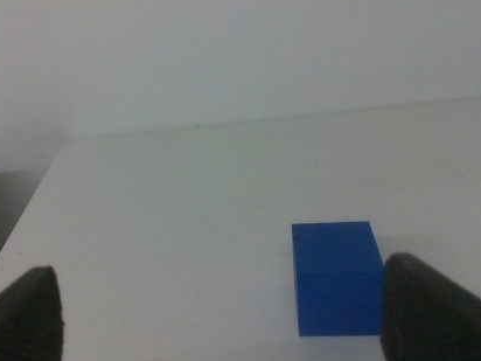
How close are the fingertips to the blue cube, distance-wise? Reply in plain English.
=> The blue cube is 20 cm away.
